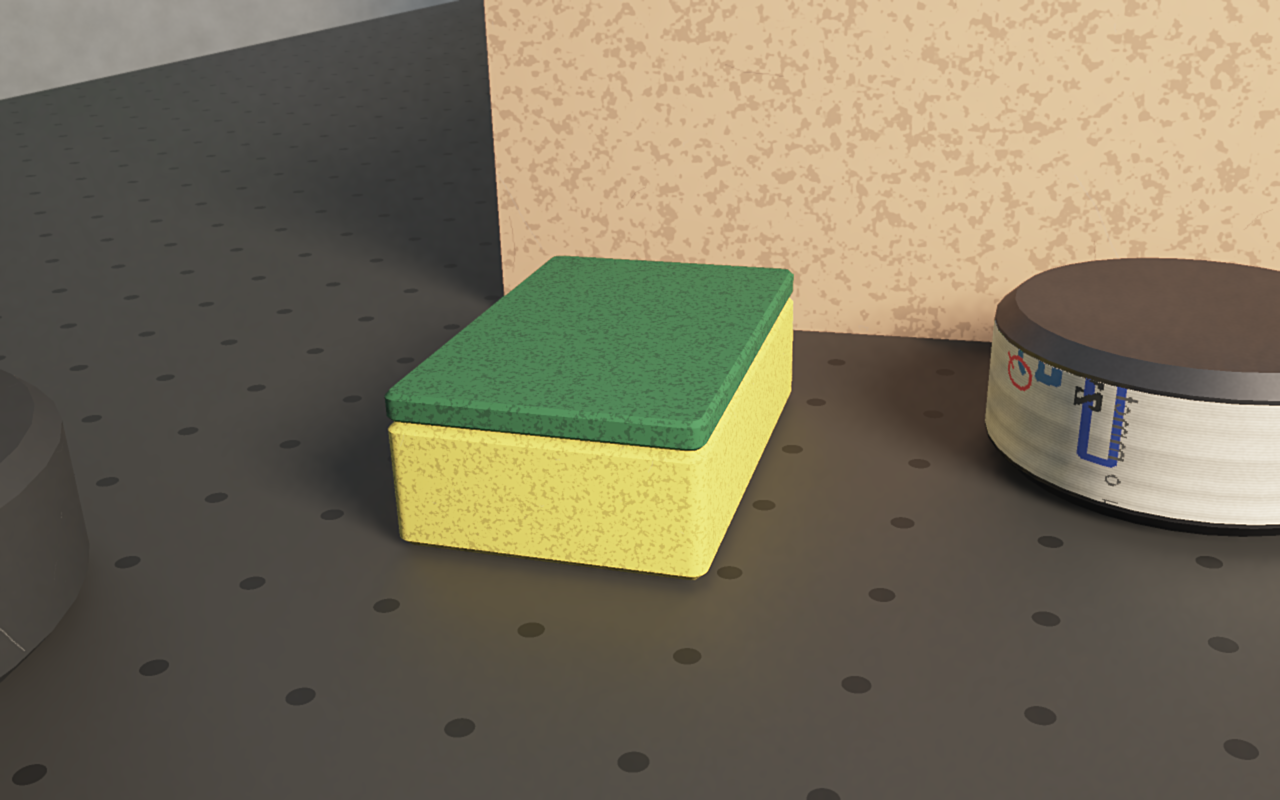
1. Between the sponge at (597, 415) and pixel (815, 198), how much farther out is the latter? Roughly is fine.
12 cm.
2. Measure how far the sponge at (597, 415) and pixel (511, 333) are from each other. Roughly is fine.
That's roughly 5 cm.
3. How far does the camera sit from pixel (678, 294)? Roughly is fine.
29 cm, roughly.
4. How much farther into the scene does pixel (812, 43) lie than pixel (432, 525)? Roughly is fine.
by 9 cm
5. From this vantage point, how far off is pixel (511, 333)? Roughly is fine.
The camera is 27 cm from pixel (511, 333).
6. Looking at this photo, what's the depth of pixel (1138, 141)? Roughly is fine.
Looks like 32 cm.
